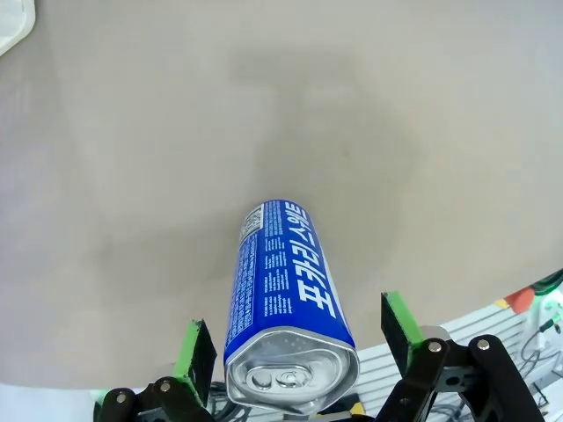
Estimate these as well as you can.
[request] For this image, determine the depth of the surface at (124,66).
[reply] 17.3 centimeters
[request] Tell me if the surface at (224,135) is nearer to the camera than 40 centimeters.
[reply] yes
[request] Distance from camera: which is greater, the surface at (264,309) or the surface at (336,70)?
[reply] the surface at (336,70)
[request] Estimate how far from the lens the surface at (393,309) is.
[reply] 12.0 centimeters
